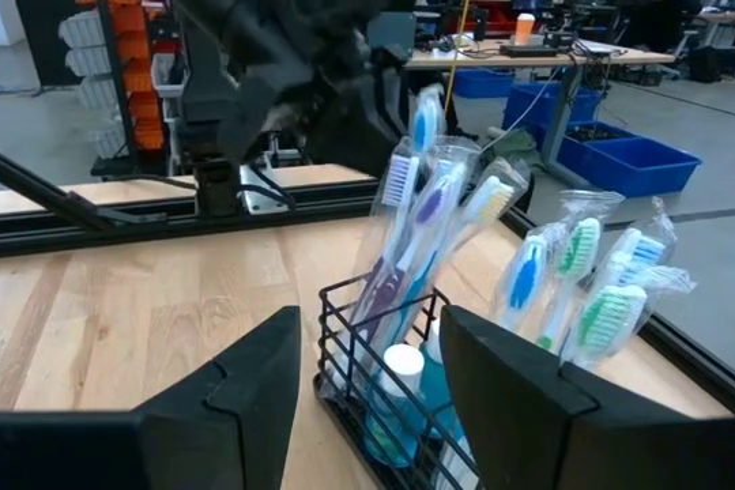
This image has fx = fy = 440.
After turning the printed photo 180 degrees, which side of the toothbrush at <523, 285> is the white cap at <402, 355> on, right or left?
Right
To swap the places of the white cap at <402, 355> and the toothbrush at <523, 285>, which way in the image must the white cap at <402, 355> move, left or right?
Right
